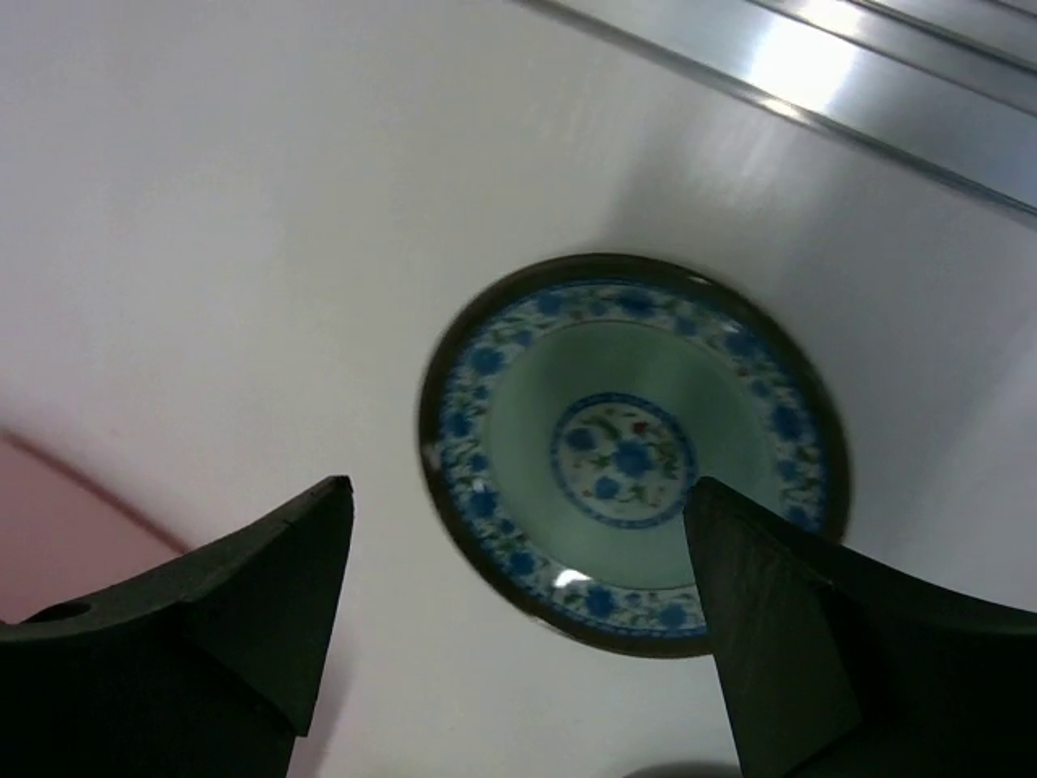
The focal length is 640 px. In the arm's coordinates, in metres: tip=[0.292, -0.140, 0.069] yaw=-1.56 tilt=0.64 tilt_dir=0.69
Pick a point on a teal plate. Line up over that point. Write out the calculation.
Teal plate: at (632, 454)
Where the gripper would land: (625, 377)
Offset right in the image ≈ 0.005 m
Offset up in the image ≈ -0.029 m
Image right, in the arm's axes = (cos(yaw), sin(yaw)) = (cos(-1.56), sin(-1.56)) = (0.011, -1.000)
Image up, in the arm's axes = (-sin(yaw), cos(yaw)) = (1.000, 0.011)
Move = offset right × image right + offset up × image up = 0.005 × (0.011, -1.000) + (-0.029) × (1.000, 0.011) = (-0.029, -0.005) m
Goal = tip + move = (0.292, -0.140) + (-0.029, -0.005) = (0.263, -0.145) m
Length of the move = √((-0.029)² + (-0.005)²) = 0.029 m
Lined up before the move (within 0.02 m)? 0.029 ≥ 0.02, so no
